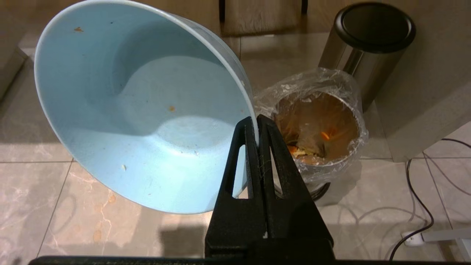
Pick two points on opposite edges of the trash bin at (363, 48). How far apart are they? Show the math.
Real span ≈ 20.4 cm
Opposite edges: (332, 28), (393, 68)
Span in the image = √((393 − 332)² + (68 − 28)²) = 73 px
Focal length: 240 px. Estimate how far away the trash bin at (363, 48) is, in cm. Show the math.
Depth = focal length × real span / span in the image = 240 × 20.4 / 73 = 67.1 cm
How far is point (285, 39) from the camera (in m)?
1.081
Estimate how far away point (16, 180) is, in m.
0.828
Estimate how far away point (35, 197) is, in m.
0.795
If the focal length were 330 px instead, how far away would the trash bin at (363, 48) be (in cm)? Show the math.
Depth = focal length × real span / span in the image = 330 × 20.4 / 73 = 92.2 cm
